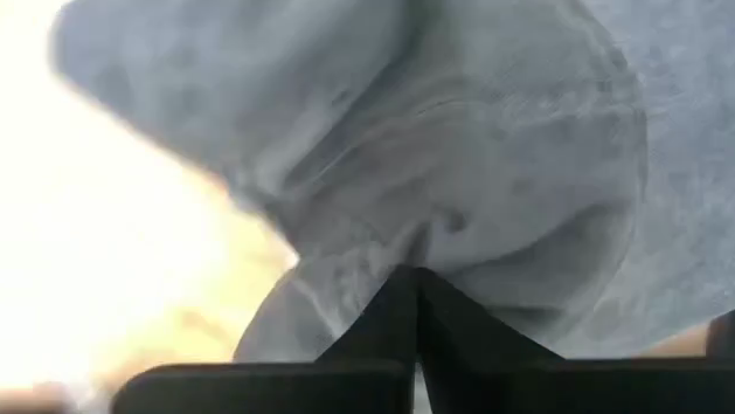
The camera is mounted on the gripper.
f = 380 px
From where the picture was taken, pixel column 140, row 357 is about 242 mm away.
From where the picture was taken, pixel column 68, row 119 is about 183 mm away.
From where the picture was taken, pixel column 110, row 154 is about 188 mm away.
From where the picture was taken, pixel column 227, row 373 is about 35 mm away.
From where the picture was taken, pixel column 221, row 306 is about 219 mm away.
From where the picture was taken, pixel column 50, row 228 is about 212 mm away.
